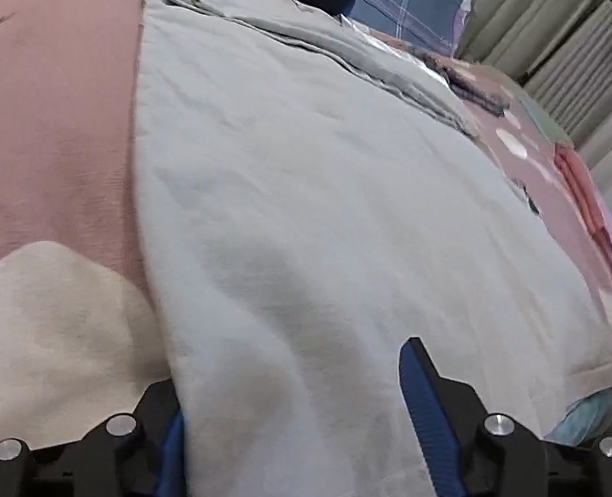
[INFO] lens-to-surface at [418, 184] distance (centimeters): 26.2
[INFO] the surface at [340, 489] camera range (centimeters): 10.7
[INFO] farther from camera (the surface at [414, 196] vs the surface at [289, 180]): surface at [414, 196]
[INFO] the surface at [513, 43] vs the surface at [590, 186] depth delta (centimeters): 82.8
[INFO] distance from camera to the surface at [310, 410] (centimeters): 11.7
